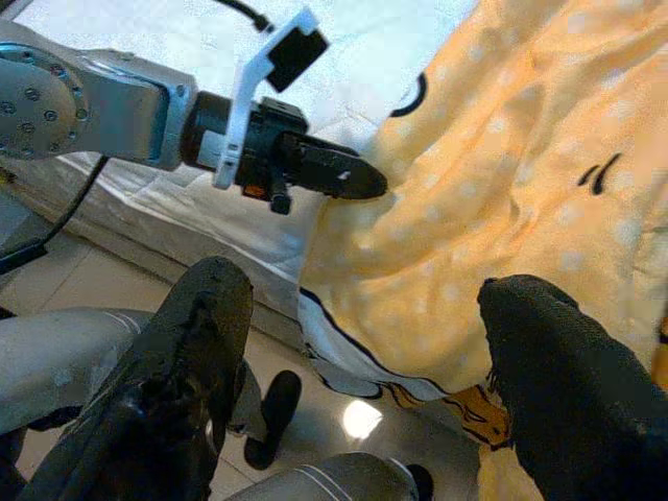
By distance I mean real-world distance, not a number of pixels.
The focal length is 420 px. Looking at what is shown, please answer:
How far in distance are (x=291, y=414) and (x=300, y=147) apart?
0.668 m

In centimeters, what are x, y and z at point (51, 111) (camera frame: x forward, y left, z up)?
(20.3, 13.6, 6.7)

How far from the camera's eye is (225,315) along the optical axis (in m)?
0.082

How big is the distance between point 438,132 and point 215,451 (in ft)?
0.871

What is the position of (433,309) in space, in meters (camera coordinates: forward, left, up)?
(0.268, -0.065, -0.039)

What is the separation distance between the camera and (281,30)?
217mm

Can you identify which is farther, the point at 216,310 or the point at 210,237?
the point at 210,237

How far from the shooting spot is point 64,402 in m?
0.322

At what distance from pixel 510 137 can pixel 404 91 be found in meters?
0.102

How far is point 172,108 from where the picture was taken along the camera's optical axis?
0.762 feet

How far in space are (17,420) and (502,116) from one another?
0.389 metres

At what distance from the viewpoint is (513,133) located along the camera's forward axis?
264mm

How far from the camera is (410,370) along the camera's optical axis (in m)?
0.292

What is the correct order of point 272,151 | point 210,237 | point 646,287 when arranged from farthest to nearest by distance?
1. point 210,237
2. point 272,151
3. point 646,287

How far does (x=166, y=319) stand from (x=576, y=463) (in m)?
0.070

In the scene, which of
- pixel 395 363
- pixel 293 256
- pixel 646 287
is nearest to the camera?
pixel 646 287

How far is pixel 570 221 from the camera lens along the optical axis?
0.691 feet

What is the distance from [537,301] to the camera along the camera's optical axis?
0.265 feet

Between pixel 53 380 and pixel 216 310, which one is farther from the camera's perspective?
pixel 53 380

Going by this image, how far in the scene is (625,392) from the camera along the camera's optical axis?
0.199 feet

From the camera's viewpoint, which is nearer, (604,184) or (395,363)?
(604,184)

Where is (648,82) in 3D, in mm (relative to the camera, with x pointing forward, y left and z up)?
(223, -169, 89)

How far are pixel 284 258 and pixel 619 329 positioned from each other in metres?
0.278
